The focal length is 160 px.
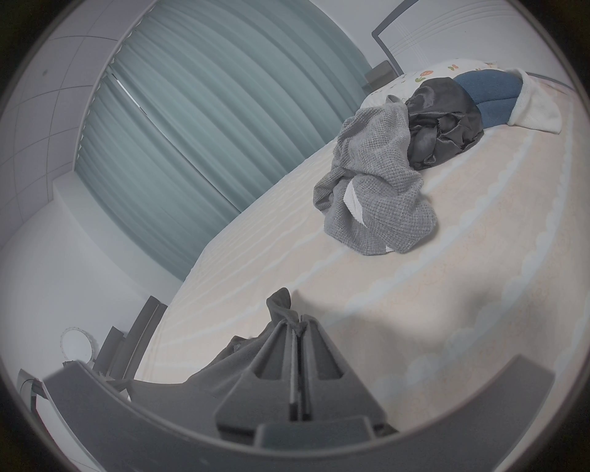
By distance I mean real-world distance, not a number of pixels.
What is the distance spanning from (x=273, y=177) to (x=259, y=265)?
45.05 inches

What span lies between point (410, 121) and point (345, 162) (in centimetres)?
13.1

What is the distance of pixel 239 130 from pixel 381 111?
132.2 cm

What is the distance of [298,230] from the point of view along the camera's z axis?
1.075ft

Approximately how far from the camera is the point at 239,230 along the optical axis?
75.7 cm

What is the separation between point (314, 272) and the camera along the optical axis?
0.692 ft

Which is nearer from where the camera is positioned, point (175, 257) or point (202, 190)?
point (202, 190)

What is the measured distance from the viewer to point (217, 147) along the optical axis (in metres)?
1.176

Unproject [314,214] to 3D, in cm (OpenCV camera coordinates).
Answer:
(3.9, -4.5, 32.5)

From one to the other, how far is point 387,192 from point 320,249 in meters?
0.126

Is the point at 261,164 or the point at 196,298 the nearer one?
the point at 196,298

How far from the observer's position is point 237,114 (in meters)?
1.038

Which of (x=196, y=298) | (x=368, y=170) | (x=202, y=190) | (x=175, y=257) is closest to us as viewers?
(x=368, y=170)

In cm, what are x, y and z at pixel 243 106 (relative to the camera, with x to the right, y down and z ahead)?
(-41.1, -102.7, 100.7)

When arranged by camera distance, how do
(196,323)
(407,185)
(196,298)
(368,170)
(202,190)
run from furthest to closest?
(202,190), (196,298), (196,323), (368,170), (407,185)

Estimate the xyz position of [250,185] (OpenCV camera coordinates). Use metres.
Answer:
(-0.395, -0.452, 1.359)

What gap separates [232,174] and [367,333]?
148.7cm

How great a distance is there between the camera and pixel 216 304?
13.66 inches

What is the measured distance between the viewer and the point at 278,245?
34.1cm

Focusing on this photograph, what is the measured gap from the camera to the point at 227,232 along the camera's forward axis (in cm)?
100.7

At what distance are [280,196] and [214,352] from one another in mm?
580

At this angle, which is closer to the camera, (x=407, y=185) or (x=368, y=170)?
(x=407, y=185)

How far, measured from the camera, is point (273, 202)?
2.195ft
